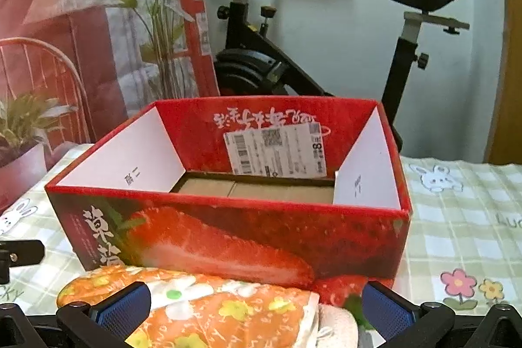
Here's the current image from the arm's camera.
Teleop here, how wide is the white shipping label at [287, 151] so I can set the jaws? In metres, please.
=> 0.069 m.
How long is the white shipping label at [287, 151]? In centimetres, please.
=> 13.1 cm.
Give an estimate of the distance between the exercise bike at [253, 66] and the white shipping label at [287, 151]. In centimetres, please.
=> 78.6 cm.
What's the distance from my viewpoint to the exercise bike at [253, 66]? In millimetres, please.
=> 1082 mm.
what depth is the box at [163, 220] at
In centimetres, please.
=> 23.6 cm.
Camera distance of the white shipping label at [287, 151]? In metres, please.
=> 0.424 m.
